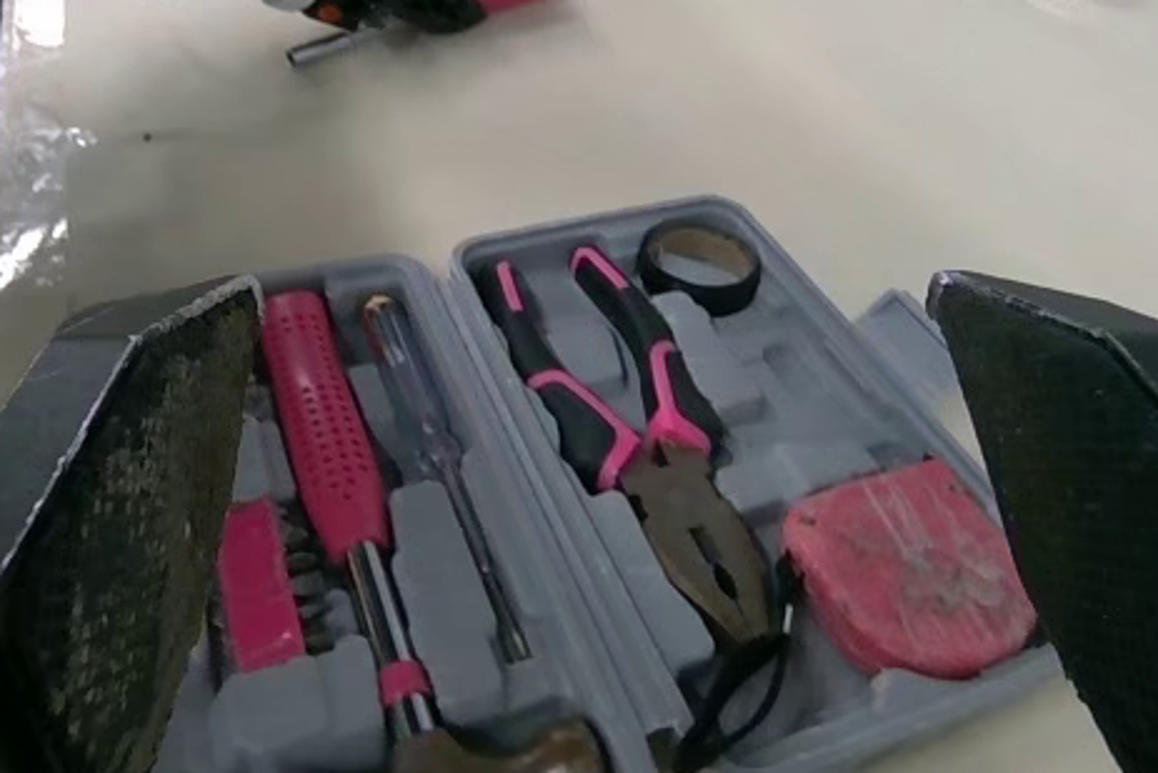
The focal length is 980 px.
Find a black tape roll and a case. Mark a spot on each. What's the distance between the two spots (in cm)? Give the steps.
Black tape roll: at (671, 241), depth ≈ 35.3 cm
Case: at (829, 399), depth ≈ 30.0 cm
Difference across the image ≈ 6.3 cm
Depth difference = 35.3 - 30.0 = 5.3 cm
Straight-line distance = √(difference across the image² + depth difference²) = √(6.3² + 5.3²) = 8.2 cm
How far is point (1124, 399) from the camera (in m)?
0.070
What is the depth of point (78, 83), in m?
0.464
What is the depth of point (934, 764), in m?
0.225
